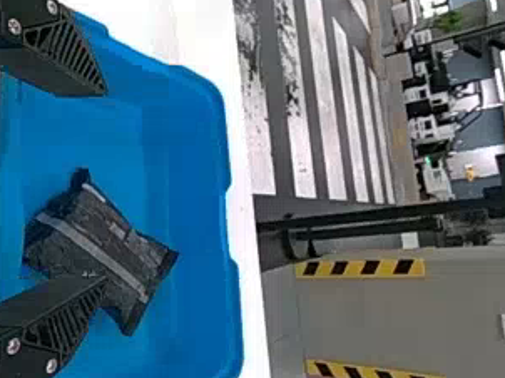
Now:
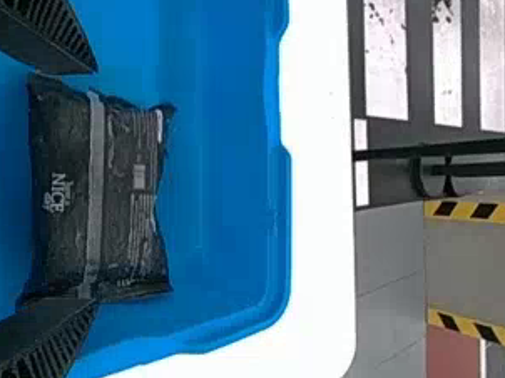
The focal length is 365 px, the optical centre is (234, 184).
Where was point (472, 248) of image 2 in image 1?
[334, 300]
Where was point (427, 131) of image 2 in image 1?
[291, 203]
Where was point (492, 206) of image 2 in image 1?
[344, 263]
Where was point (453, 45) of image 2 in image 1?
[303, 134]
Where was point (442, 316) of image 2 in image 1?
[318, 365]
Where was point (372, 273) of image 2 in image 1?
hidden
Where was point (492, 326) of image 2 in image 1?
[356, 367]
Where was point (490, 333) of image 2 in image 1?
[356, 374]
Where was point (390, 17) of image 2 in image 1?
[256, 112]
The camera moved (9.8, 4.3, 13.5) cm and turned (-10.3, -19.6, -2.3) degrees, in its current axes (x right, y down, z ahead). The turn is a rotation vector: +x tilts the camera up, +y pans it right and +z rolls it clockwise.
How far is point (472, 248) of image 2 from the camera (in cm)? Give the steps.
Same point in image 1: (334, 300)
Lens distortion: small
Corrected for the turn = (334, 300) rotated by (10.3, 19.6, 2.3) degrees = (476, 251)
Parallax in x = 476 - 472 = 4 px, too small to triangulate
Depth: about 190.8 cm
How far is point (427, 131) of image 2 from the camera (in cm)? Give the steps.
Same point in image 1: (291, 203)
Lens distortion: small
Corrected for the turn = (291, 203) rotated by (10.3, 19.6, 2.3) degrees = (434, 140)
Parallax in y = 140 - 131 = 9 px, too small to triangulate
Depth: about 213.6 cm
